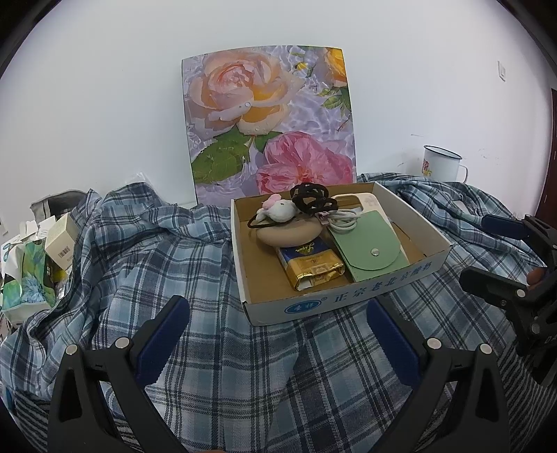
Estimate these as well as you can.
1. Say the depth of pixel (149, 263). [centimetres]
Depth: 22.0 cm.
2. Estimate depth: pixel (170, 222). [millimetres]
Its depth is about 279 mm.
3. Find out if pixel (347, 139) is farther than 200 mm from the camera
yes
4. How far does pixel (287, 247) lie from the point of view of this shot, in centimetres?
23.5 cm or so.
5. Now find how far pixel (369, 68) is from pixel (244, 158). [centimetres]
My estimate is 34.8 cm.
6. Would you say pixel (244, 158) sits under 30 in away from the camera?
yes
